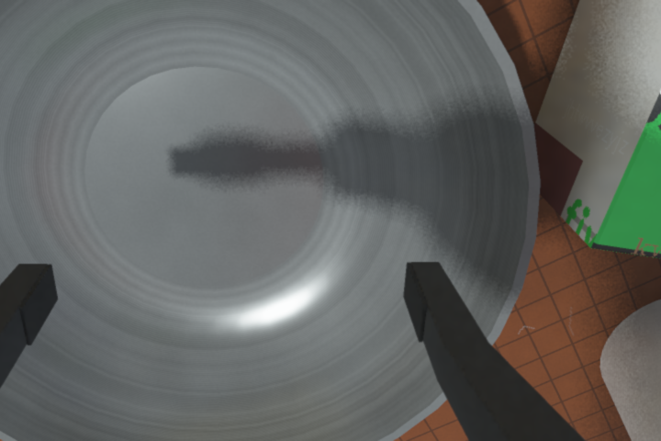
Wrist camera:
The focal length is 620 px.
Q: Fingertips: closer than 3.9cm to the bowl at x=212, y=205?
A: no
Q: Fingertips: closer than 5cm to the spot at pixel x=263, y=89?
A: no
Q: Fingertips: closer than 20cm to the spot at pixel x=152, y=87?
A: yes
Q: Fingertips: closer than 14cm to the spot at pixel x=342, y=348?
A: yes
